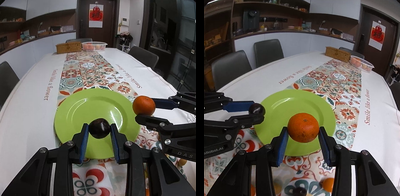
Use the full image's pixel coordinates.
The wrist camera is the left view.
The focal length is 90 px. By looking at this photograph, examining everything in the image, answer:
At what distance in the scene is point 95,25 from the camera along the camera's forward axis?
5.672 feet

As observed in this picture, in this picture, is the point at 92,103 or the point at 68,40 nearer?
the point at 92,103

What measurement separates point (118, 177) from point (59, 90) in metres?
0.331

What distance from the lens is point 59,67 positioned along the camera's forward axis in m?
0.517

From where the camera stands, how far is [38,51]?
4.559ft

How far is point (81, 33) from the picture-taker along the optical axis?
178.5 centimetres

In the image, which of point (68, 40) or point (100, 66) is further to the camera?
point (68, 40)

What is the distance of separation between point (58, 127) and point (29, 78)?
0.422 meters

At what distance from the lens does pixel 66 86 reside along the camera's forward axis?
1.165 ft

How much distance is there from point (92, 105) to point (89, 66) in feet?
1.038

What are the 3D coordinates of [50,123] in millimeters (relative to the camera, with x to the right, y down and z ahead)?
(-128, 68, 221)

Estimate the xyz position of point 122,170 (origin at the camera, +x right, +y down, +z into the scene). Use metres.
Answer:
(0.049, 0.145, 0.140)

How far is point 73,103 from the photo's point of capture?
10.21 inches

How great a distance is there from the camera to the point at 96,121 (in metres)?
0.114

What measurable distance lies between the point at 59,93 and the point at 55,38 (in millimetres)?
1678

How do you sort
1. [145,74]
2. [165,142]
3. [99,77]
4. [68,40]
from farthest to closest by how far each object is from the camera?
[68,40] > [145,74] > [99,77] > [165,142]

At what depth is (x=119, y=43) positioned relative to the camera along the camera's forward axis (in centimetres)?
189.3

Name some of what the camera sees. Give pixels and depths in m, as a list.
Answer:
- green plate [76, 111]: 0.248 m
- tablecloth [29, 105]: 0.266 m
- dark plum [99, 130]: 0.106 m
